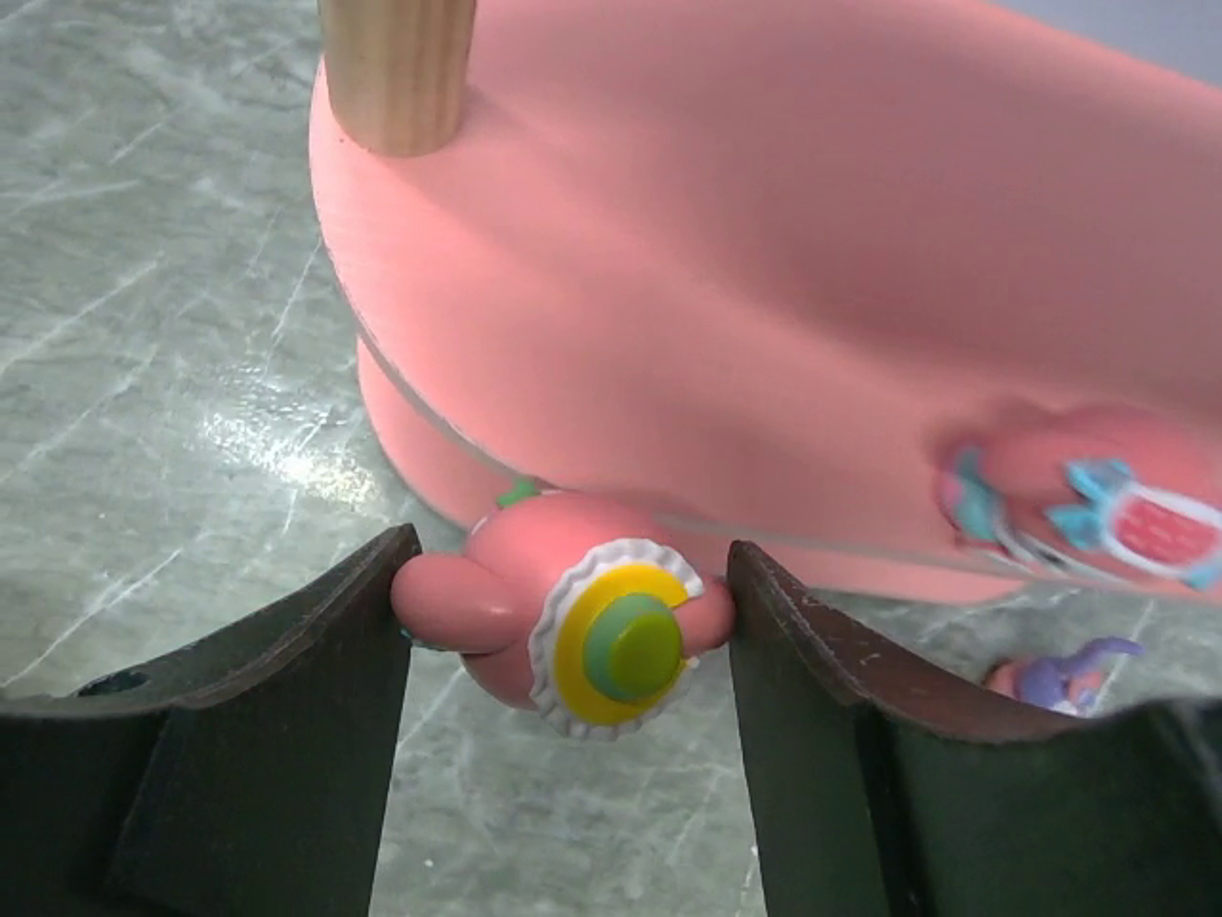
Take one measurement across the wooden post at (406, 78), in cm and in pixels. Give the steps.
Physical size: about 3.1 cm
Edges: (327, 78), (464, 78)
Apparent size = 464 - 327 = 137 px
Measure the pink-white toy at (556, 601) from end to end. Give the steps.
Physical size: about 4.7 cm
Edges: (475, 528), (666, 700)
Apparent size = sqrt((666 - 475)^2 + (700 - 528)^2) = 257 px
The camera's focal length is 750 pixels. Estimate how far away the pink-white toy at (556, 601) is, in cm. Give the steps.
Distance from the camera = focal length * physical size / apparent size = 750 * 4.7 / 257 = 13.7 cm
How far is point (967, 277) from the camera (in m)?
0.213
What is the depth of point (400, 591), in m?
0.124
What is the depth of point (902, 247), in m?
0.208
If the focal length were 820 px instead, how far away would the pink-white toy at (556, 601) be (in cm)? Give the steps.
Distance from the camera = focal length * physical size / apparent size = 820 * 4.7 / 257 = 15.0 cm
